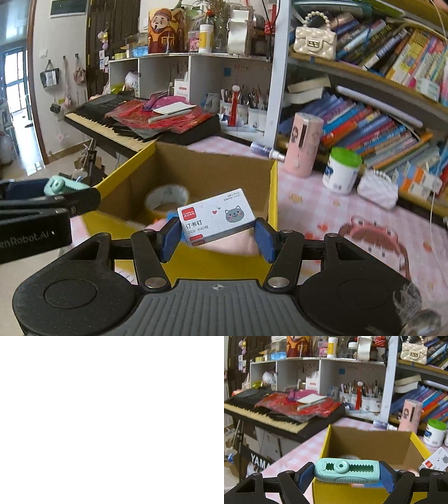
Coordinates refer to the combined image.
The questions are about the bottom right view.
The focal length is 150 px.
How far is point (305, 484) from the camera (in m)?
0.112
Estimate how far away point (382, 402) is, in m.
0.700
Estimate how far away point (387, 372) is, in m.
0.636
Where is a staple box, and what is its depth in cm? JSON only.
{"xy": [436, 462], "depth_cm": 18.4}
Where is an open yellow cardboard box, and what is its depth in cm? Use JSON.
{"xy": [350, 494], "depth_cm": 21.1}
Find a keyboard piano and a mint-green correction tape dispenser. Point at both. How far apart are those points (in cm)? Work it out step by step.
Keyboard piano: pixel (260, 414), depth: about 69.8 cm
Mint-green correction tape dispenser: pixel (347, 471), depth: about 13.9 cm
Gap in the image plane: about 47.5 cm
Depth gap = 69.8 - 13.9 = 55.9 cm
Distance = sqrt(gap in the image plane^2 + depth gap^2) = sqrt(47.5^2 + 55.9^2) = 73.4 cm
